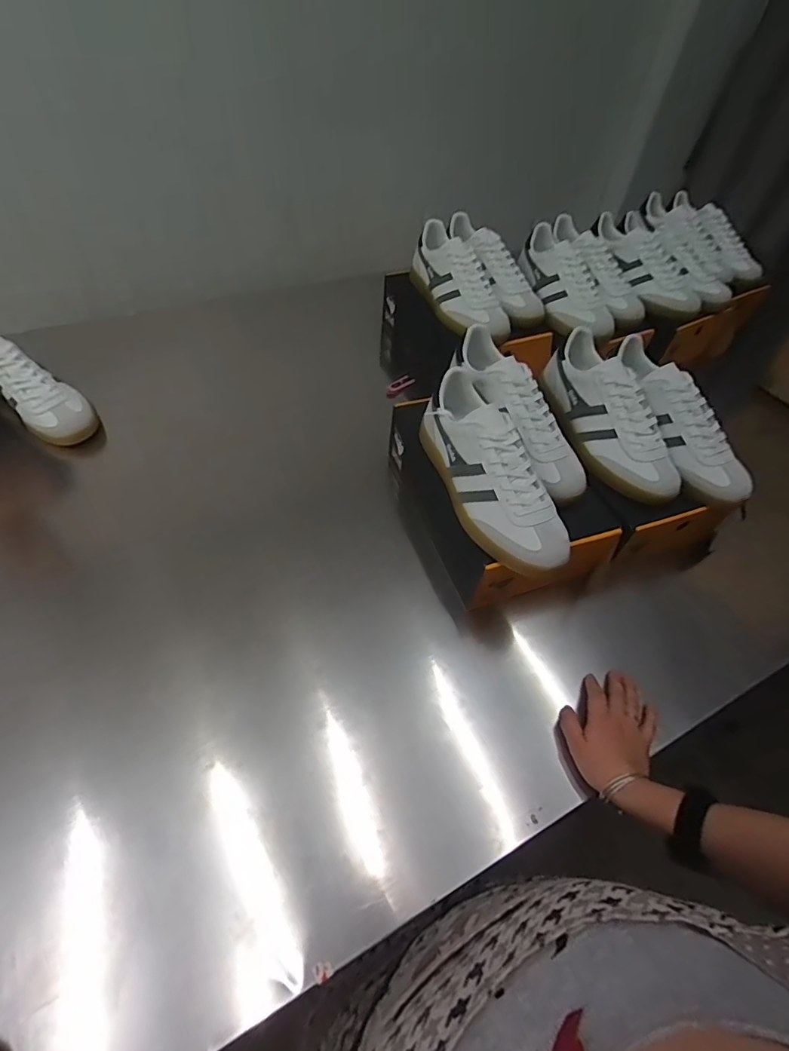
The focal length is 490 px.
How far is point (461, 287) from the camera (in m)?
0.844
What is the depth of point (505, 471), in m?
0.555
